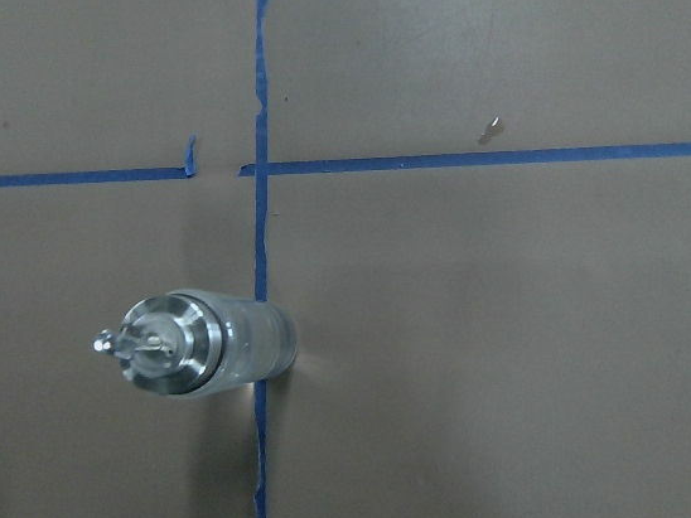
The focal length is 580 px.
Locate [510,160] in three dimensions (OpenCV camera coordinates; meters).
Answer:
(0.127, -0.076, 0.447)

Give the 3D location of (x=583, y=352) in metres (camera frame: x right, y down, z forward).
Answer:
(0.176, 0.069, 0.426)

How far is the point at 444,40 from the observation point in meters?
0.46

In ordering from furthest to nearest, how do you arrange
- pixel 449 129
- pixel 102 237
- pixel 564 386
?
pixel 102 237 > pixel 449 129 > pixel 564 386

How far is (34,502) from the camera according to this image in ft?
1.54

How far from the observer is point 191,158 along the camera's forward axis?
1.575 ft

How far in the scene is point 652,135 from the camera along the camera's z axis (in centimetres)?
43.4

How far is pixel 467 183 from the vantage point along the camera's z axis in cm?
44.9

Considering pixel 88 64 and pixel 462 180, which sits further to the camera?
pixel 88 64

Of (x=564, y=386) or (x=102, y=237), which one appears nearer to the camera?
(x=564, y=386)

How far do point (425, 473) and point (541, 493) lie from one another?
8.5cm

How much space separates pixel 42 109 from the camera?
50.5cm

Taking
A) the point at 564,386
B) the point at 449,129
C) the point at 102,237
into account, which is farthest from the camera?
the point at 102,237

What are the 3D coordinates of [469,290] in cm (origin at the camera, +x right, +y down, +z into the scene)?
(9.5, 2.4, 44.1)

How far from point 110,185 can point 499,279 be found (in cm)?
32.5

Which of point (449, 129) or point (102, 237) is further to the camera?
point (102, 237)

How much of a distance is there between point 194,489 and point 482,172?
0.33 meters

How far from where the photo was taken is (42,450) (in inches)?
18.67

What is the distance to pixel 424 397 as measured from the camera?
0.44 metres

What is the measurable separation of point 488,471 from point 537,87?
0.29 metres

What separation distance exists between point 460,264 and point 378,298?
0.07 meters

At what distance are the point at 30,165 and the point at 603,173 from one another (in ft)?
1.53

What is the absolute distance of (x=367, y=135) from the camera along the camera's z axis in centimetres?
46.4
